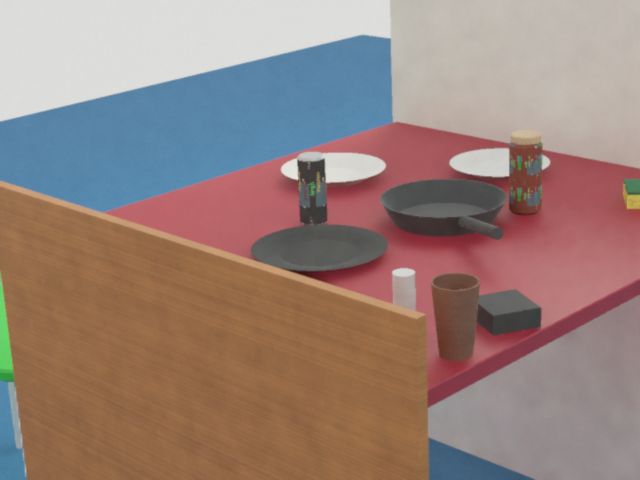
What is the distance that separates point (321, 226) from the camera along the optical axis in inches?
99.16

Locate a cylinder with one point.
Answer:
(404, 288)

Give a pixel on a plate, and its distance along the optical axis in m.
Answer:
(342,168), 2.913 m

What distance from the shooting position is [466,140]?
3100 mm

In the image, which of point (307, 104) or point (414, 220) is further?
point (307, 104)

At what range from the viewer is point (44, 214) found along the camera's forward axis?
2406 mm

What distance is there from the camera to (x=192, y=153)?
6.212 meters

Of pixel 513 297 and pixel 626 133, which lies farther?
pixel 626 133

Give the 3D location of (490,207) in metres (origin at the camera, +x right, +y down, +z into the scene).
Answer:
(0.327, -0.062, 2.594)

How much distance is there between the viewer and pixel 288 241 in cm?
246.9

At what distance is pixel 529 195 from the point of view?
2556mm

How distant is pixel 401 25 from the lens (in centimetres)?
319.7

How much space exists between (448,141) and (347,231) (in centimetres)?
68.5

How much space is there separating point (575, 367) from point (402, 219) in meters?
0.817

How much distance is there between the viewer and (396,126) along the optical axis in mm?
3246

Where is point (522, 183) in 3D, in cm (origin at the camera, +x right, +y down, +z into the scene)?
(38.1, -10.6, 255.0)

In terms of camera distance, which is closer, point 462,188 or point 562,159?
point 462,188

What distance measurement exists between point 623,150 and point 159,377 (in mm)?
1151

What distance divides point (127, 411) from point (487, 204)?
79.0 cm
